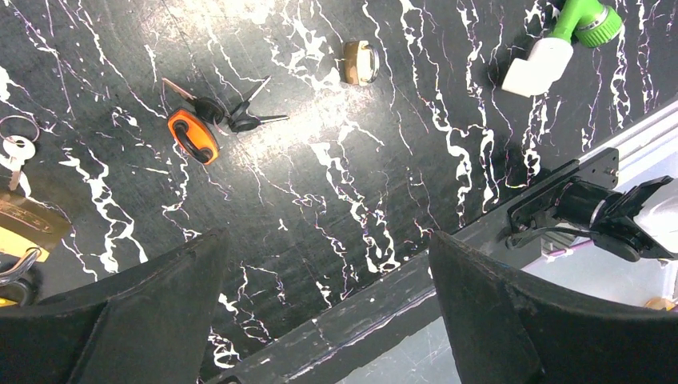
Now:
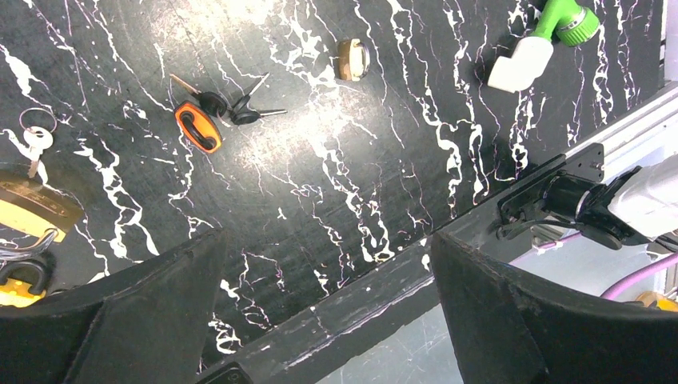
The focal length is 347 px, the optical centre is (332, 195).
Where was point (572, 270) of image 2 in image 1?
[581, 278]
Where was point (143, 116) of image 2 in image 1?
[134, 123]
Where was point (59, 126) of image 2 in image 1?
[42, 134]
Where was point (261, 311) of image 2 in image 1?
[261, 325]
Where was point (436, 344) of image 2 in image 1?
[441, 354]
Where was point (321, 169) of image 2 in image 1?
[325, 177]
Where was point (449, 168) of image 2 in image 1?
[459, 175]
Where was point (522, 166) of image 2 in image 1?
[534, 172]
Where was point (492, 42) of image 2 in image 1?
[508, 42]
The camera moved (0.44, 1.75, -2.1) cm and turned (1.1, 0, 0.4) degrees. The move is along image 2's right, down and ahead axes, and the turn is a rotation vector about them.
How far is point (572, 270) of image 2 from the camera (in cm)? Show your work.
In image 1: (581, 278)
Lens distortion: small
With the camera's turn undone = (581, 278) rotated by (-1.1, 0, -0.4) degrees = (583, 283)
Disparity in y = 283 − 270 = 13 px
Pixels from centre = 283 − 195 = 88 px
Depth = (focal length × move down − pixels from centre × move ahead) ÷ disparity = (347 × 1.75 − 88 × (-2.1)) ÷ 13 = (607.25 − (-184.8)) ÷ 13 = 792.05 ÷ 13 = 60.9 cm
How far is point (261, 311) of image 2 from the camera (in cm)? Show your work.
In image 1: (261, 325)
Lens distortion: small
With the camera's turn undone = (261, 325) rotated by (-1.1, 0, -0.4) degrees = (261, 333)
Disparity in y = 333 − 311 = 22 px
Pixels from centre = 333 − 195 = 138 px
Depth = (focal length × move down − pixels from centre × move ahead) ÷ disparity = (347 × 1.75 − 138 × (-2.1)) ÷ 22 = (607.25 − (-289.8)) ÷ 22 = 897.05 ÷ 22 = 40.8 cm
